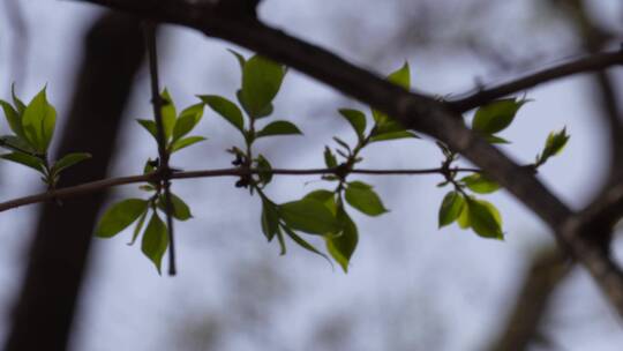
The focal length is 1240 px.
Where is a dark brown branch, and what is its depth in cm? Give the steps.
Position in the image: (159, 136)
Opposite edges: (148, 21), (173, 275)
Size in pixels = sqrt((173 - 148)^2 + (275 - 21)^2) = 255 px
Actual size: about 14.7 cm
Depth = focal length * actual size / size in pixels = 1240 * 14.7 / 255 = 71.5 cm
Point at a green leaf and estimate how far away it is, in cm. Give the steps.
Position in the image: (343, 240)
Opposite edges: (343, 208), (344, 271)
Size in pixels = sqrt((344 - 343)^2 + (271 - 208)^2) = 63 px
Actual size: about 4.3 cm
Depth = focal length * actual size / size in pixels = 1240 * 4.3 / 63 = 84.6 cm
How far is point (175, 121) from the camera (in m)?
0.856
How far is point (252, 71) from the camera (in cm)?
80.4
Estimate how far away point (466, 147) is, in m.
0.576
